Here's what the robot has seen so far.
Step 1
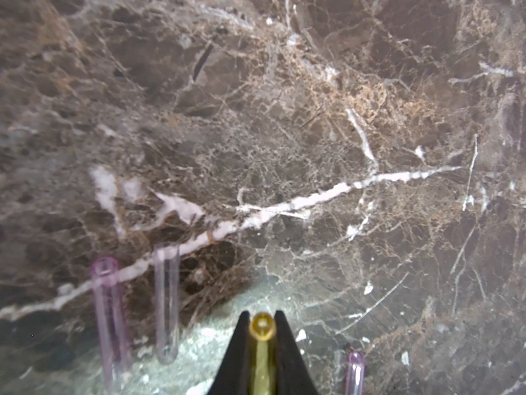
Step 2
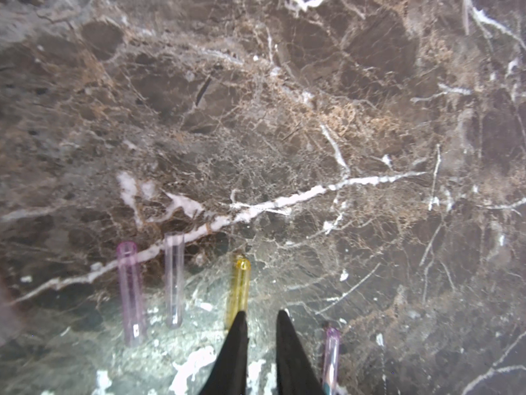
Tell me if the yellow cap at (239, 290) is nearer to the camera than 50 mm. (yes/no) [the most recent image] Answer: no
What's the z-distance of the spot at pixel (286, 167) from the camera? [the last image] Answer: The camera sees the spot at pixel (286, 167) at a depth of 144 mm.
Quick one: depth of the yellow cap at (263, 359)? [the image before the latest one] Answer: The yellow cap at (263, 359) lies at roughly 75 mm from the camera.
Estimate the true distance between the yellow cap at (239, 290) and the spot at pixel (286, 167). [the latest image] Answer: Measured in 3D, the distance from the yellow cap at (239, 290) to the spot at pixel (286, 167) is 78 mm.
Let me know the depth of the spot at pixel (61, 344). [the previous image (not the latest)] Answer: From the look of it, the spot at pixel (61, 344) is 84 mm from the camera.
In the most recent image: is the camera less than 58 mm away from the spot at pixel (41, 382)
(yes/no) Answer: no
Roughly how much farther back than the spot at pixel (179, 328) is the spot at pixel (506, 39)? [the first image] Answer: From the viewpoint, the spot at pixel (506, 39) is farther than the spot at pixel (179, 328) by approximately 75 mm.
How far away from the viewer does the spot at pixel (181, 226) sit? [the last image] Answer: The spot at pixel (181, 226) is at a depth of 122 mm.
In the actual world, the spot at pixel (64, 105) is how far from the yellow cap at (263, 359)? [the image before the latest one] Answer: The distance of the spot at pixel (64, 105) from the yellow cap at (263, 359) is about 109 mm.
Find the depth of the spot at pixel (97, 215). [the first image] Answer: Along the camera's viewing axis, the spot at pixel (97, 215) is 85 mm out.
